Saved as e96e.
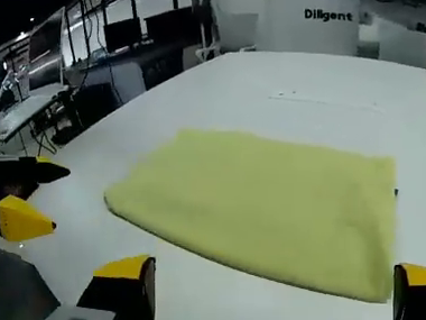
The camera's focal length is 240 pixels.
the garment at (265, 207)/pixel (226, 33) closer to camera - The garment at (265, 207).
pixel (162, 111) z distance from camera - 0.592 m.
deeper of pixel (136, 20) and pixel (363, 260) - Pixel (136, 20).
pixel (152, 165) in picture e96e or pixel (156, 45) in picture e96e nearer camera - Pixel (152, 165) in picture e96e.
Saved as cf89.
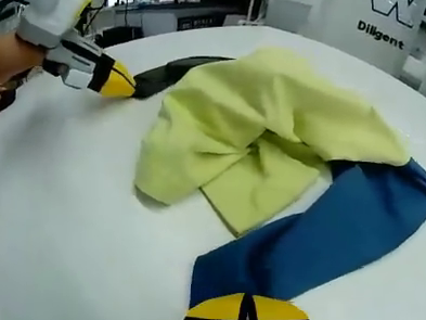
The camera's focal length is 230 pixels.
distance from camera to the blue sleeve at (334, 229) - 0.136 m.
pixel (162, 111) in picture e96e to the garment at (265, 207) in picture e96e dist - 0.417 m.
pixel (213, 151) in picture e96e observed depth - 0.384 m.
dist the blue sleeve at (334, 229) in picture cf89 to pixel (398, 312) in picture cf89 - 0.084 m.
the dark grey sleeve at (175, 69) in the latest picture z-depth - 0.313 m.
